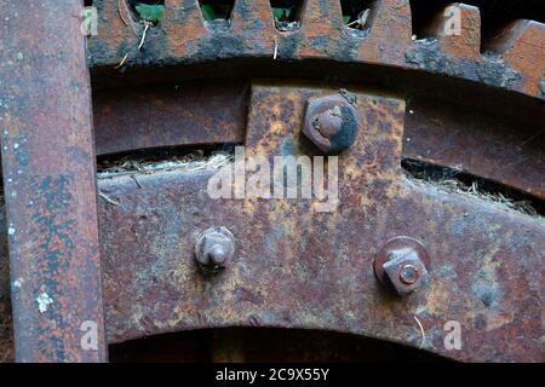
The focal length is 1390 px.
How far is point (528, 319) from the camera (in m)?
0.871
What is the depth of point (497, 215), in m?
0.871
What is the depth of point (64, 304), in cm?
69.5
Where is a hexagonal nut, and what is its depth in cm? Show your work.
Pixel: (331, 122)
Edges: (320, 97), (342, 150)
Size in the image = √((342 - 320)² + (150 - 97)²) = 57 px
True size ≈ 3.5 cm
Distance from the camera = focal length × true size / size in the image = 1390 × 3.5 / 57 = 85.4 cm
